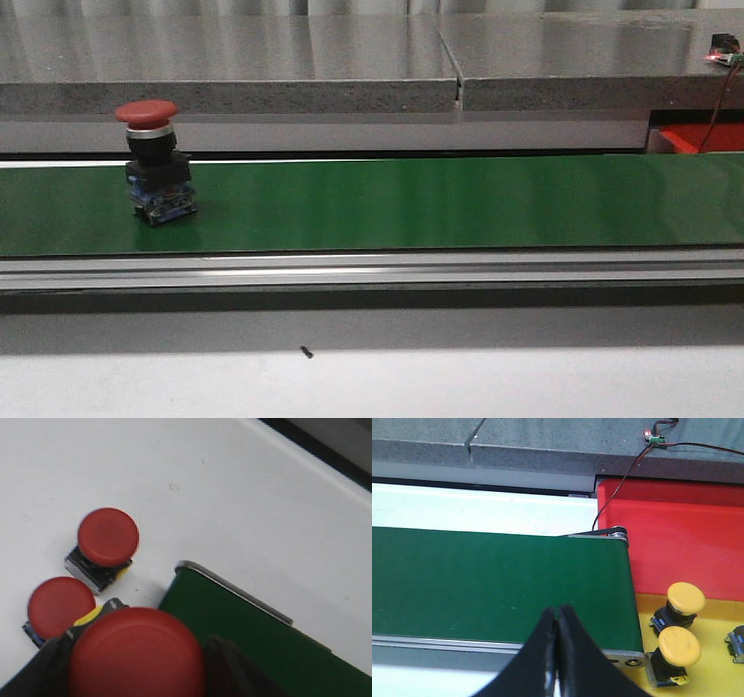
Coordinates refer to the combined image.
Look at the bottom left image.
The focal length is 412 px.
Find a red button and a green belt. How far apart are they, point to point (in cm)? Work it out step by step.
Red button: pixel (135, 679), depth ≈ 11.1 cm
Green belt: pixel (290, 663), depth ≈ 25.8 cm
Gap across the image ≈ 10.0 cm
Depth gap = 25.8 − 11.1 = 14.7 cm
Distance = √(gap across the image² + depth gap²) = √(10.0² + 14.7²) = 17.8 cm
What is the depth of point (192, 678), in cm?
11.4
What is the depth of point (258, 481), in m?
0.378
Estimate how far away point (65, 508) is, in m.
0.330
